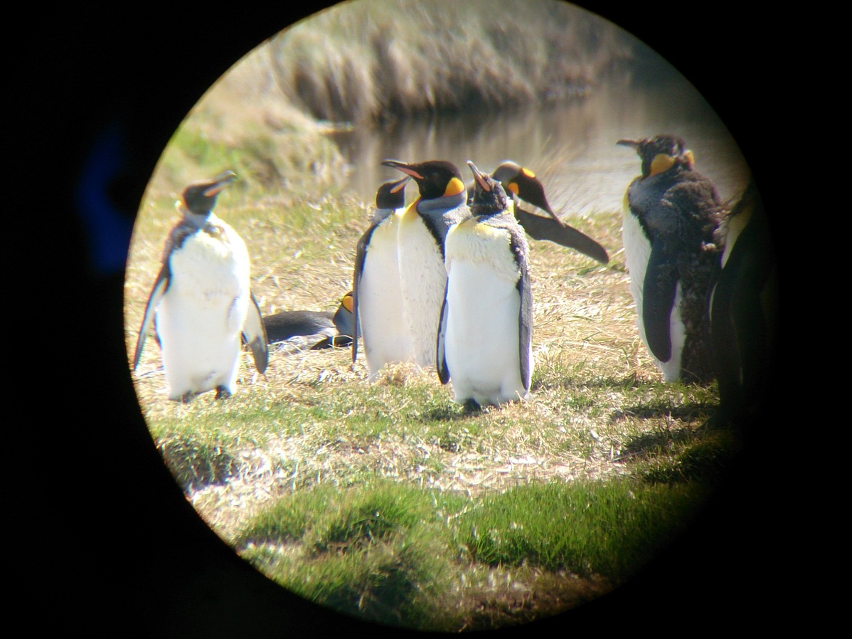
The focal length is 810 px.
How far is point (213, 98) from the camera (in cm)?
300.1
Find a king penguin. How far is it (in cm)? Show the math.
Pixel: (744, 312)
Edge pixels: (739, 425), (751, 181)
Span in the image = √((751 - 739)² + (425 - 181)²) = 244 px
Actual span ≈ 84.0 cm
Depth = focal length × actual span / span in the image = 810 × 84.0 / 244 = 278.9 cm
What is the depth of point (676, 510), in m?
2.723
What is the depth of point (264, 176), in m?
3.226
